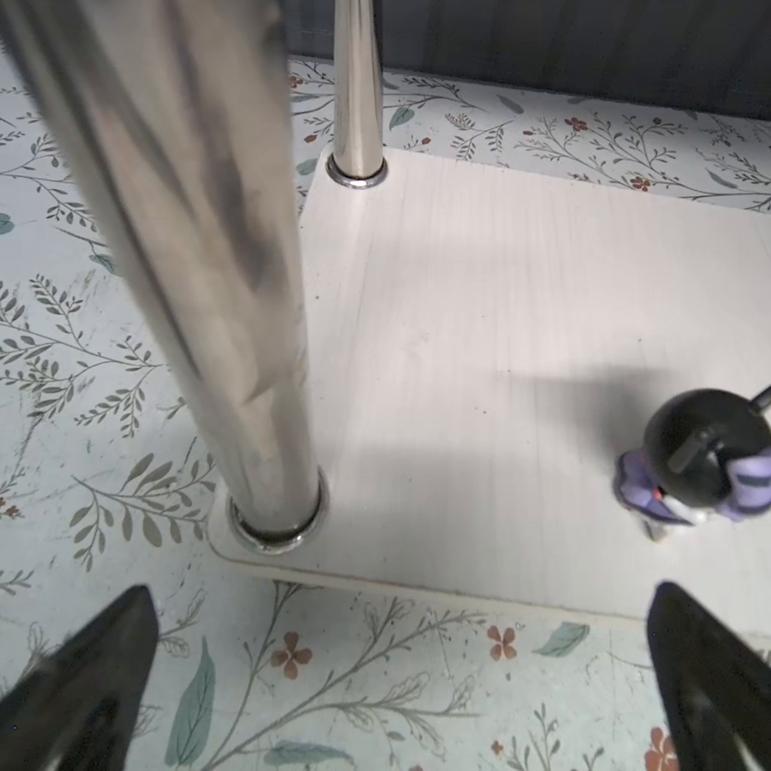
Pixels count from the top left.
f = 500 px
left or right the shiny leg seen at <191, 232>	left
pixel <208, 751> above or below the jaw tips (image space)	below
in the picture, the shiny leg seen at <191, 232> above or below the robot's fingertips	above
